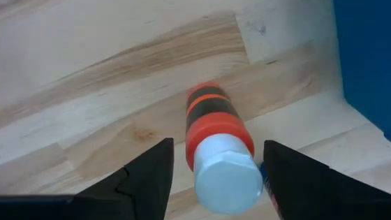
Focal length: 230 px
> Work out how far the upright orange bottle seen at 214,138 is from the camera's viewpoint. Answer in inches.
Roughly 3.9 in.
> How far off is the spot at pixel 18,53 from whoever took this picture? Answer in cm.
Roughly 16.2 cm.
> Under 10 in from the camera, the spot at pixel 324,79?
Yes.
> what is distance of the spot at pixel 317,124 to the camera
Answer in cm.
Roughly 19.1 cm.
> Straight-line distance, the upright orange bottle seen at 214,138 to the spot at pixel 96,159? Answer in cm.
Roughly 13.8 cm.
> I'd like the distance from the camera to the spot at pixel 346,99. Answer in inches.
Roughly 7.0 in.
